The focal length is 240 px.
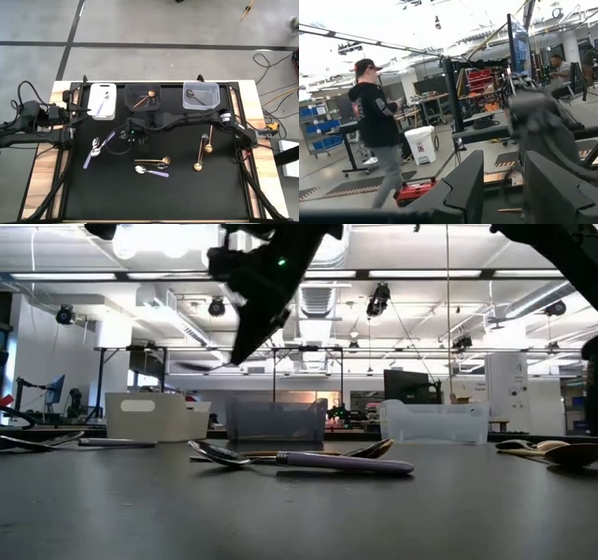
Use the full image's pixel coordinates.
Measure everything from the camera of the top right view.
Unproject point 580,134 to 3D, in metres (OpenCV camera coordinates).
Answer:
(0.610, 0.101, 1.022)

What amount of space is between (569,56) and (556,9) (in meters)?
1.074

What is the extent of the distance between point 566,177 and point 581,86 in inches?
218.09

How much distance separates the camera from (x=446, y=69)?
126.2 cm

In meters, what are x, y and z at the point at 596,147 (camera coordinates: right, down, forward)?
(0.469, 0.113, 0.687)

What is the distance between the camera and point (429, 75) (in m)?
5.805

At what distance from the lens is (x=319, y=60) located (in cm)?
555.0

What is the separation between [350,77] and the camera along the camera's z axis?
5699mm

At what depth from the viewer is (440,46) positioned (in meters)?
5.468

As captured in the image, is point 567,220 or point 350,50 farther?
point 350,50

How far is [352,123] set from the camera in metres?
4.333

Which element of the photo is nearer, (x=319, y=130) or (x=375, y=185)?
(x=375, y=185)

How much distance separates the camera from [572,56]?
517.3 cm

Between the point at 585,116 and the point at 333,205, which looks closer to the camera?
the point at 585,116

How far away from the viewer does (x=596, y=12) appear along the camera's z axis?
489.3 cm

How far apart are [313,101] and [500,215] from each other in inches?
230.85

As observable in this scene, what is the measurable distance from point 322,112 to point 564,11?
5835 millimetres
